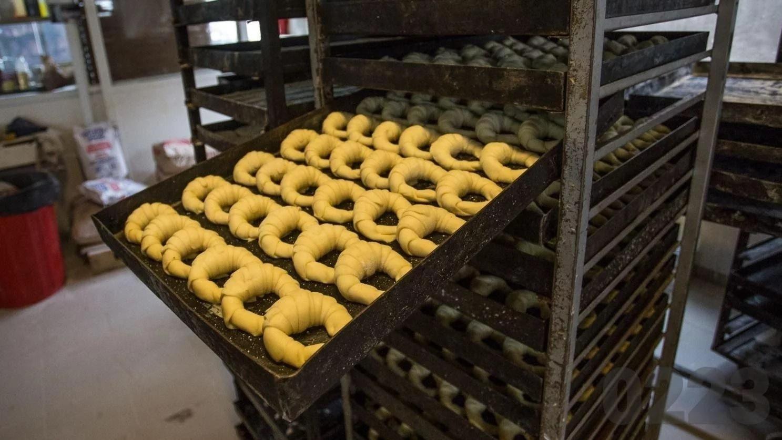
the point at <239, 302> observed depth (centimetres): 88.4
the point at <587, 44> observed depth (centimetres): 87.5
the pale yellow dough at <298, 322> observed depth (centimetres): 83.7
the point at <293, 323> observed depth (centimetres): 83.3
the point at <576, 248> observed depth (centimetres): 98.3
